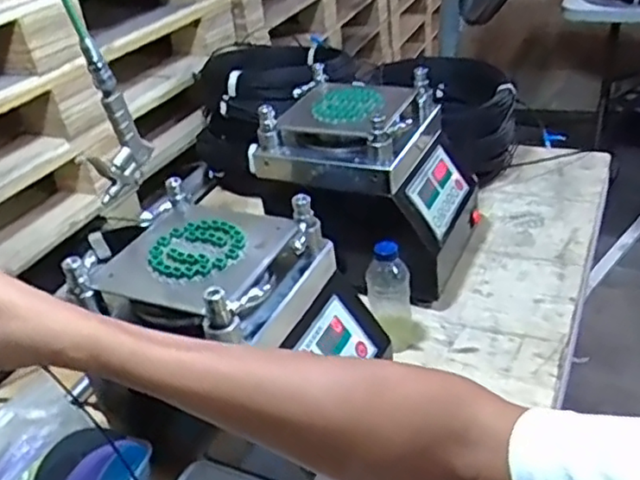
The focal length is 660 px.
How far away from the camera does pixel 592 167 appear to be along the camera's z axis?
4.533 feet

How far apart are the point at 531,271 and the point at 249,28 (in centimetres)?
102.4

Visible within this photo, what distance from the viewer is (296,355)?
0.419 metres

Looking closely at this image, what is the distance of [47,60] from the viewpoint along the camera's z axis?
1.195 metres

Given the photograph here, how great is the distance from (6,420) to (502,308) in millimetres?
690

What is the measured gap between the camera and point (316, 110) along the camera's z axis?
103.1 cm

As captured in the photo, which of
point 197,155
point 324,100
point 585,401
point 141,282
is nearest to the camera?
point 141,282

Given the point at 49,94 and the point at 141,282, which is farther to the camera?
the point at 49,94

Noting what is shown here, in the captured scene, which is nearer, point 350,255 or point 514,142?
point 350,255

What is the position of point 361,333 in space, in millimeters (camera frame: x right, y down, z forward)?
(49, 110, 780)

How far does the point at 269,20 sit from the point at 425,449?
1.865 m

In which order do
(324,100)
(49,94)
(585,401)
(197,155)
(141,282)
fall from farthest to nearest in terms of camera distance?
(585,401), (197,155), (49,94), (324,100), (141,282)

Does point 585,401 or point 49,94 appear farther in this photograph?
point 585,401

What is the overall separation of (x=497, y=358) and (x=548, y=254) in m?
0.277

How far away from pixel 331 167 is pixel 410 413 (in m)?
0.629

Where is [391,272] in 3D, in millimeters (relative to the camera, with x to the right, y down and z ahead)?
(99, 45, 913)

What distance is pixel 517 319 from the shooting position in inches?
38.65

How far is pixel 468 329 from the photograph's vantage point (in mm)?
974

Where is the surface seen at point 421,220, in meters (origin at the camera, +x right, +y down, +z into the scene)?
(0.148, -0.029, 0.972)

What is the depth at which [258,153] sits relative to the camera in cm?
102.1

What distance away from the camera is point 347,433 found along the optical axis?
0.386 metres

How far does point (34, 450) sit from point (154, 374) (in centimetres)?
41.7

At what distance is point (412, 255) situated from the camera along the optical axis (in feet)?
3.287
